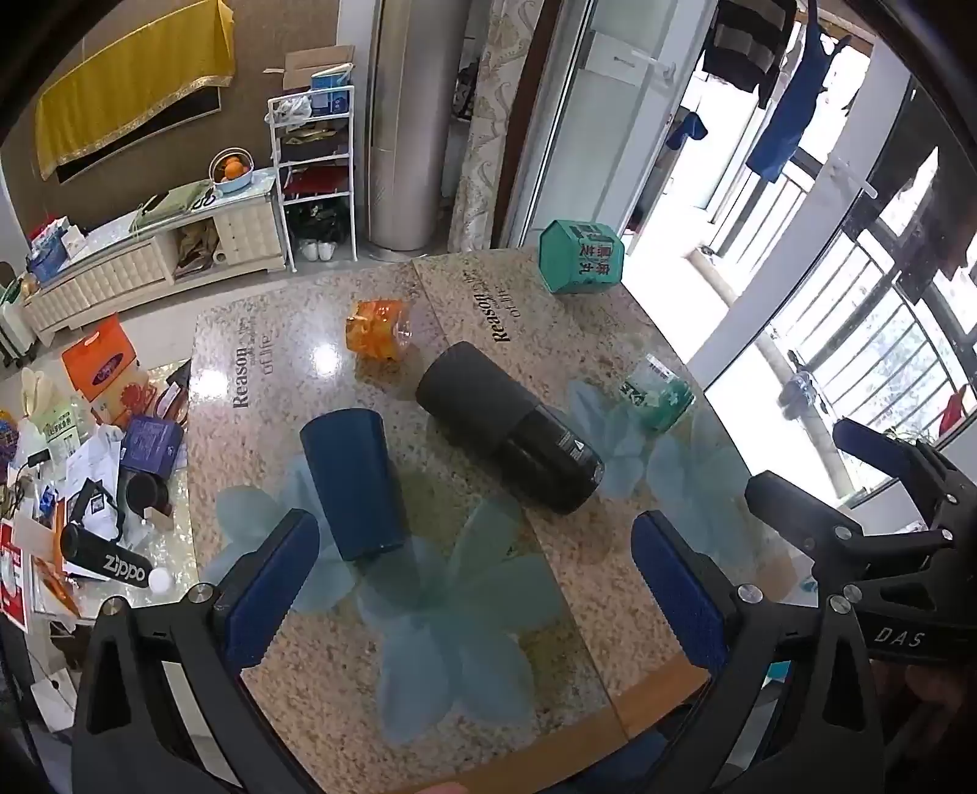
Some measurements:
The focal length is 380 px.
Could you tell me whether the black tumbler seen at x=541, y=458 would fit into a gap 90 mm wide? Answer yes or no. Yes.
How far away does the black tumbler seen at x=541, y=458 sit from the point where this was shot? Around 306 mm.
How far does the black tumbler seen at x=541, y=458 extend at its longest? It comes to about 177 mm.
